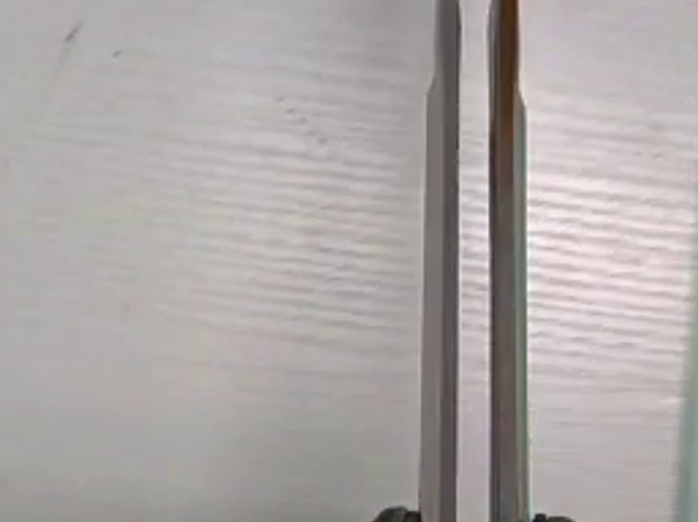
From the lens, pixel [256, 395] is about 223 mm away.
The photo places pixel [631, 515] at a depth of 217 mm.
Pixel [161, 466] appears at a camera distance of 222 mm.
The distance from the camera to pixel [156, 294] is 226 mm.
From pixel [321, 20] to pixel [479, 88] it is 35 mm.
